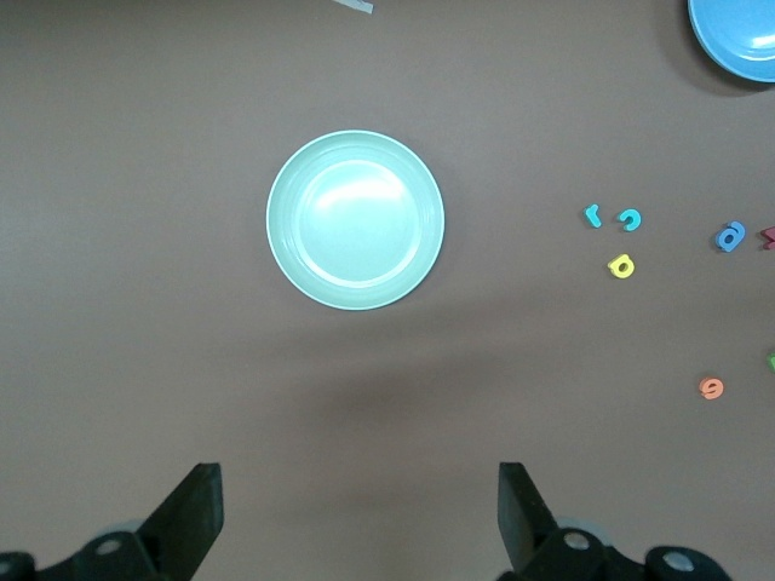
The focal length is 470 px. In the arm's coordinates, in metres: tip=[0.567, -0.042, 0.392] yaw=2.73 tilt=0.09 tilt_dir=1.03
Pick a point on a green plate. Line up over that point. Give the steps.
Green plate: at (354, 208)
Going straight down, the gripper lands at: (386, 291)
Error right in the picture ≈ -0.035 m
Error up in the picture ≈ 0.094 m
Picture right, in the arm's axes = (cos(yaw), sin(yaw)) = (cos(2.73), sin(2.73)) = (-0.916, 0.400)
Picture up, in the arm's axes = (-sin(yaw), cos(yaw)) = (-0.400, -0.916)
Move = error right × picture right + error up × picture up = -0.035 × (-0.916, 0.400) + 0.094 × (-0.400, -0.916) = (-0.006, -0.100) m
New position = tip + move = (0.567, -0.042) + (-0.006, -0.100) = (0.561, -0.142) m
Distance to move = √((-0.006)² + (-0.100)²) = 0.100 m
Lined up before moving (within 0.02 m)? 0.100 ≥ 0.02, so no
